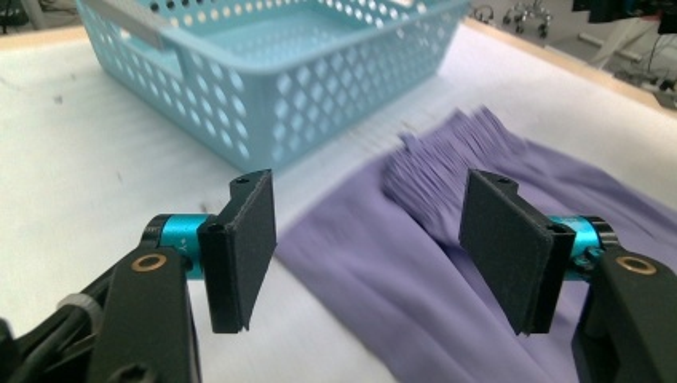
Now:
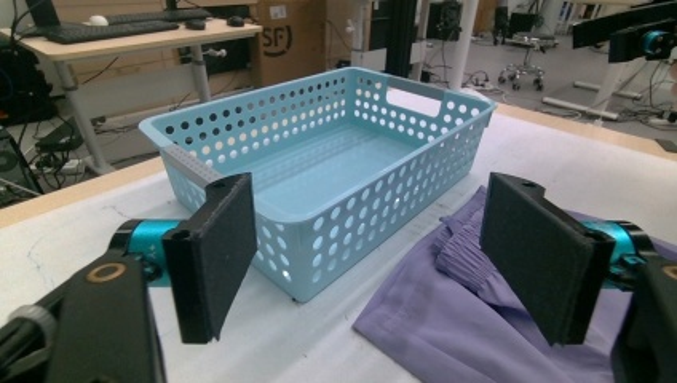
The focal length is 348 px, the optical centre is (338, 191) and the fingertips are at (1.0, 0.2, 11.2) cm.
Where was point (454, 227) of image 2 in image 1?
[413, 147]
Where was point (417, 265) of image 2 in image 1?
[360, 185]
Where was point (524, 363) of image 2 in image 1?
[460, 309]
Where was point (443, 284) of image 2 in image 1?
[386, 210]
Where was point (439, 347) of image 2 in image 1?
[366, 281]
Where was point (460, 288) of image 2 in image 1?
[405, 216]
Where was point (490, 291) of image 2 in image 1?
[440, 224]
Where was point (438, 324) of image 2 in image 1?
[370, 256]
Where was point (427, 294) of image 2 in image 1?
[364, 219]
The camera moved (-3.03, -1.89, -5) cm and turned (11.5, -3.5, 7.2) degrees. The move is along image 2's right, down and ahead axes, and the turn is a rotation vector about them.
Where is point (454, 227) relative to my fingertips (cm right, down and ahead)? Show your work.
Same point in image 1: (413, 147)
Lens distortion: small
Corrected for the turn = (413, 147) rotated by (-11.5, 3.5, -7.2) degrees = (433, 206)
Shift in x = 433 - 454 = -21 px
Pixels from centre = 433 - 338 = 95 px
Depth = (focal length * move right - pixels from centre * move ahead) / shift = (348 * (-3.03) - 95 * (-5)) / (-21) = (-1054.44 - (-475)) / (-21) = -579.44 / (-21) = 27.6 cm
Right of the camera = (x - centre x) * depth / focal length = (454 - 338) * 27.6 / 348 = 9.2 cm
Down from the camera = (y - centre y) * depth / focal length = (227 - 191) * 27.6 / 348 = 2.9 cm
From the fingertips = (right, down, depth) - fingertips = (9.2, 2.9, 27.6) - (1.0, 0.2, 11.2) = (8.2, 2.7, 16.4) cm
Would closing now pinch that exact spot? no
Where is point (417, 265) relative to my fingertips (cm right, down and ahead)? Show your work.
Same point in image 1: (360, 185)
Lens distortion: small
Corrected for the turn = (360, 185) rotated by (-11.5, 3.5, -7.2) degrees = (386, 251)
Shift in x = 386 - 417 = -31 px
Pixels from centre = 386 - 338 = 48 px
Depth = (focal length * move right - pixels from centre * move ahead) / shift = (348 * (-3.03) - 48 * (-5)) / (-31) = (-1054.44 - (-240)) / (-31) = -814.44 / (-31) = 26.3 cm
Right of the camera = (x - centre x) * depth / focal length = (417 - 338) * 26.3 / 348 = 6.0 cm
Down from the camera = (y - centre y) * depth / focal length = (265 - 191) * 26.3 / 348 = 5.6 cm
From the fingertips = (right, down, depth) - fingertips = (6.0, 5.6, 26.3) - (1.0, 0.2, 11.2) = (5.0, 5.4, 15.1) cm
Would closing now pinch that exact spot? no
